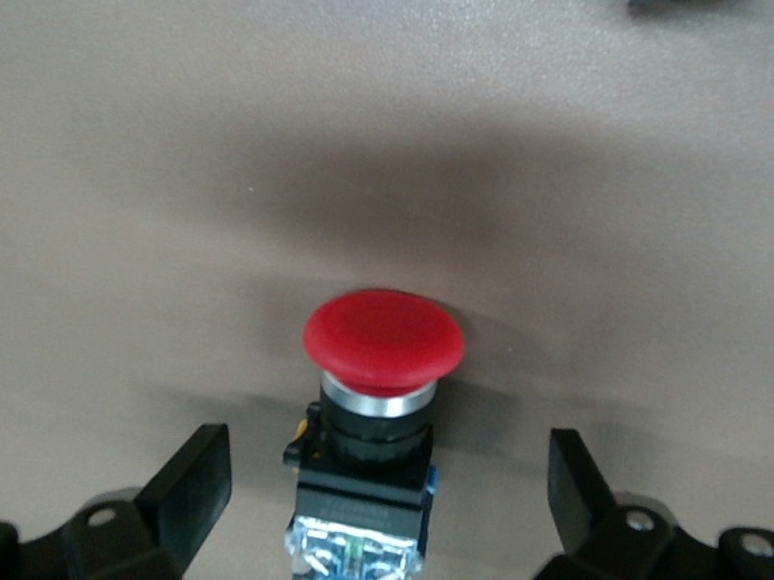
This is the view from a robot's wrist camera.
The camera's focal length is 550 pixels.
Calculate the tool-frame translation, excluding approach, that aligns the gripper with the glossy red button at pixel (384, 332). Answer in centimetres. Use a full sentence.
The in-plane displacement between the gripper axis and the glossy red button at pixel (384, 332) amounts to 0.1 cm to the left and 4.2 cm up.
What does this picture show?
A red mushroom-shaped push button with a black body and a clear plastic base lies on a plain greyish surface, between two black gripper fingers.
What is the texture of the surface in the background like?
It looks mostly smooth, with a fine, grainy sheen where the light hits it.
